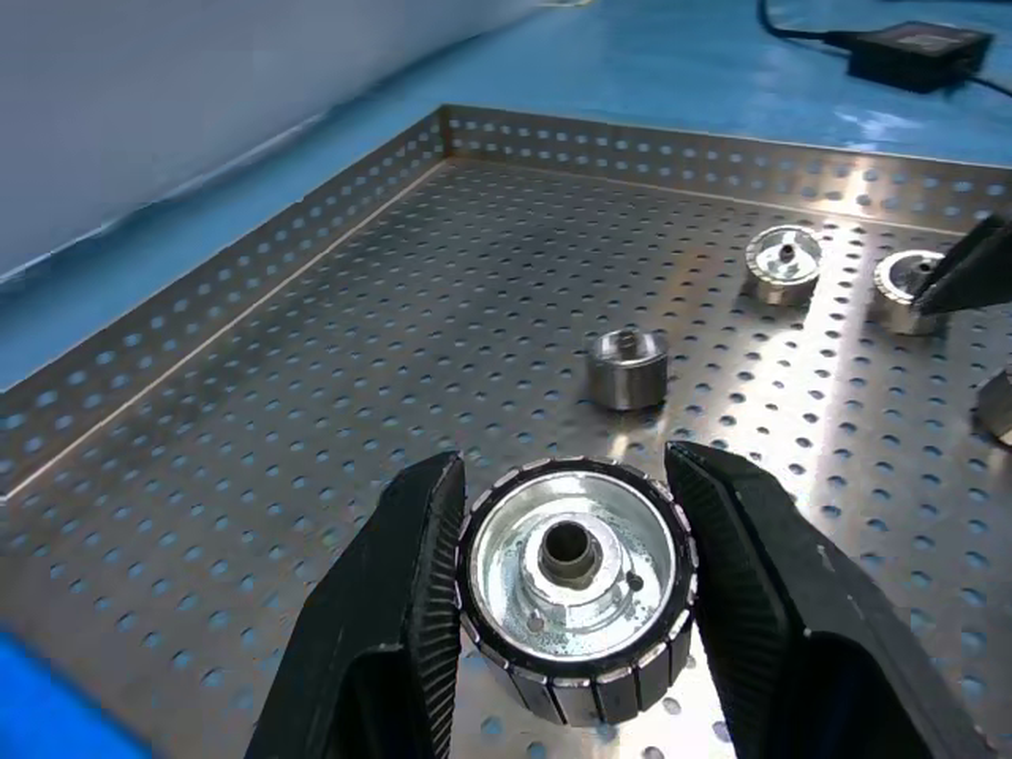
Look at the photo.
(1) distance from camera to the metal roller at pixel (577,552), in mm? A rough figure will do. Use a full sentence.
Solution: The distance from the camera to the metal roller at pixel (577,552) is 85 mm.
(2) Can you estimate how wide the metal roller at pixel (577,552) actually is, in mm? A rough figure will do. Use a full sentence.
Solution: From the image, the width of the metal roller at pixel (577,552) is estimated at 31 mm.
